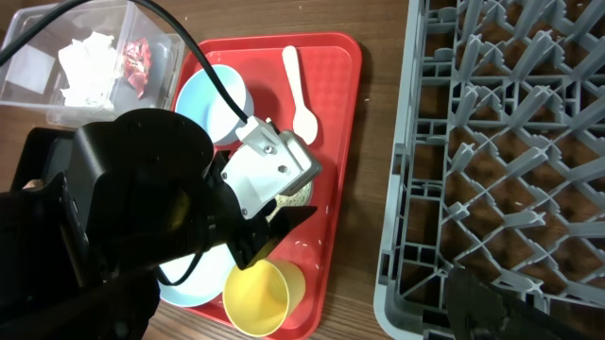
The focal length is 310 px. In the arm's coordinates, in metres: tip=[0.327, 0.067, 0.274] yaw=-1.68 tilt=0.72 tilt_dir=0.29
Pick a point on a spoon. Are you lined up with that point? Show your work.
Spoon: at (305, 121)
Where the gripper would land if it went straight down: (377, 251)
Gap right in the image ~ -0.086 m
Gap up in the image ~ 0.168 m
Image right, in the arm's axes = (cos(yaw), sin(yaw)) = (cos(-1.68), sin(-1.68)) = (-0.109, -0.994)
Image up, in the arm's axes = (-sin(yaw), cos(yaw)) = (0.994, -0.109)
Move = gap right * image right + gap up * image up = -0.086 * (-0.109, -0.994) + 0.168 * (0.994, -0.109) = (0.176, 0.067) m
Target = tip + move = (0.327, 0.067) + (0.176, 0.067) = (0.503, 0.134) m
Length of the move = sqrt(0.176**2 + 0.067**2) = 0.188 m
Lined up (within 0.02 m)? 0.188 >= 0.02, so no
